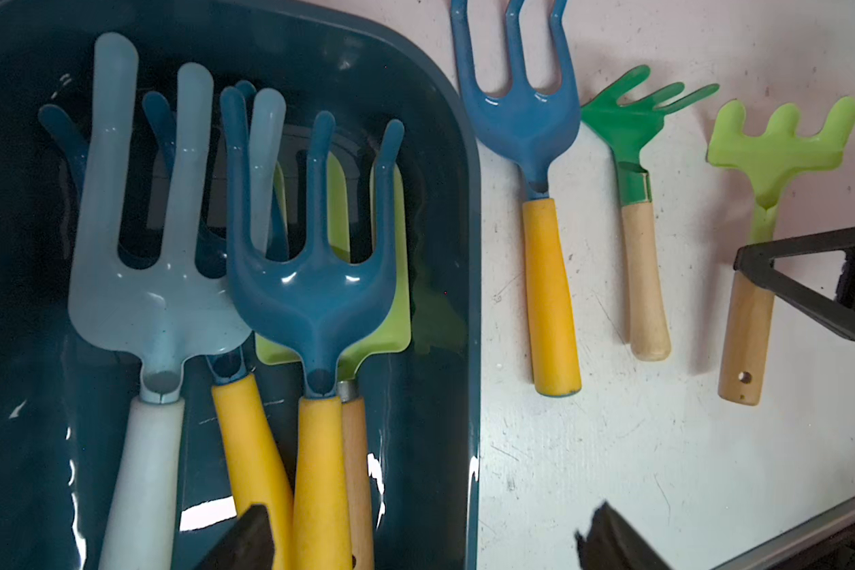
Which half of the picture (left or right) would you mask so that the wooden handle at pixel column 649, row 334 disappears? right
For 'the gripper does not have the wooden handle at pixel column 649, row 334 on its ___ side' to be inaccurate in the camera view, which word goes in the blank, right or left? right
